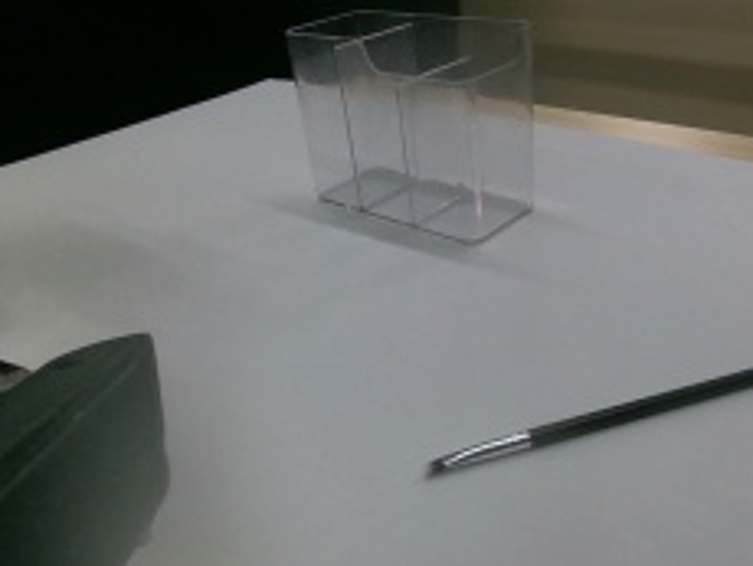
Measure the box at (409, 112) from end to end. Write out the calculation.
Actual size: about 12.1 cm
Edges: (409, 14), (409, 224)
Size in the image = 224 - 14 = 210 px
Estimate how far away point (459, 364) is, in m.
0.286
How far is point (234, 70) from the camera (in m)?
1.010
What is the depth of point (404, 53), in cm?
39.6
